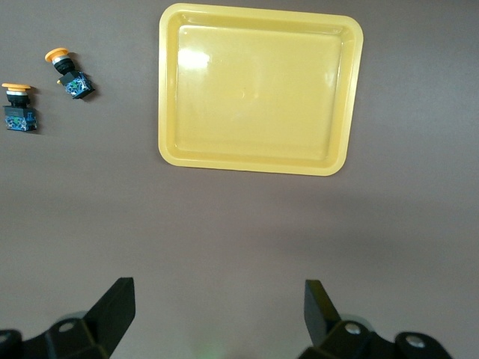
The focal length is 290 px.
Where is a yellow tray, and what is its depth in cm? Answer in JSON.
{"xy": [257, 89], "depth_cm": 51.5}
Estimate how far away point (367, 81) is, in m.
0.511
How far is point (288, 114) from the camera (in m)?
0.525
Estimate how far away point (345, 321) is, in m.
0.109
